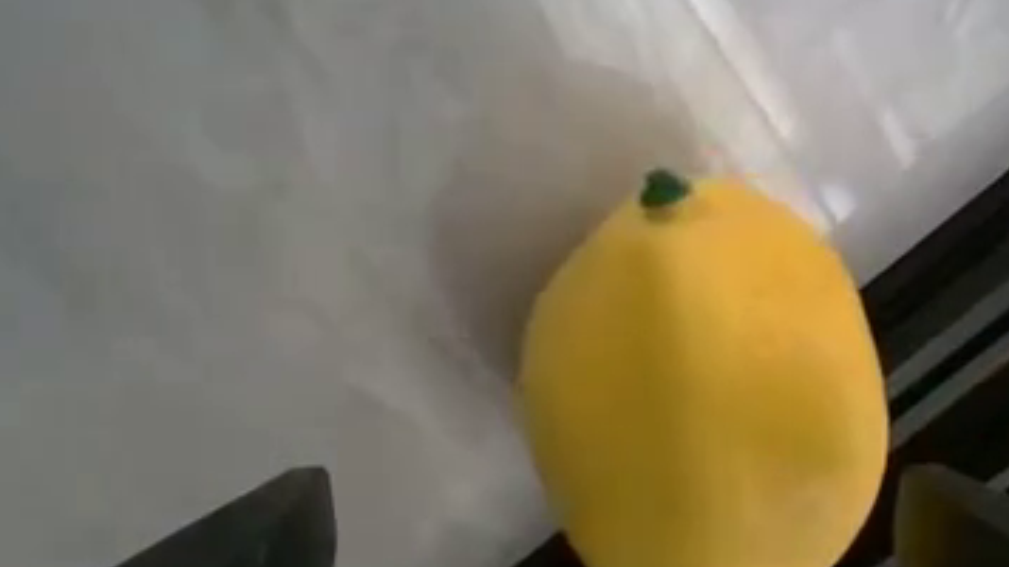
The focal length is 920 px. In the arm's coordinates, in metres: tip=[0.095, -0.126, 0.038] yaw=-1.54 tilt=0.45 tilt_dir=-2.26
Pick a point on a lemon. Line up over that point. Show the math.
Lemon: pixel (704, 401)
Where the gripper would land: (616, 511)
Gap right in the picture ≈ 0.008 m
Gap up in the picture ≈ 0.016 m
Picture right, in the arm's axes = (cos(yaw), sin(yaw)) = (cos(-1.54), sin(-1.54)) = (0.031, -1.000)
Picture up, in the arm's axes = (-sin(yaw), cos(yaw)) = (1.000, 0.031)
Move = gap right · picture right + gap up · picture up = 0.008 · (0.031, -1.000) + 0.016 · (1.000, 0.031) = (0.016, -0.008) m
New position = tip + move = (0.095, -0.126) + (0.016, -0.008) = (0.111, -0.134) m
Distance to move = √(0.016² + (-0.008)²) = 0.018 m
Lined up to begin with (within 0.02 m)? 0.018 < 0.02, so yes
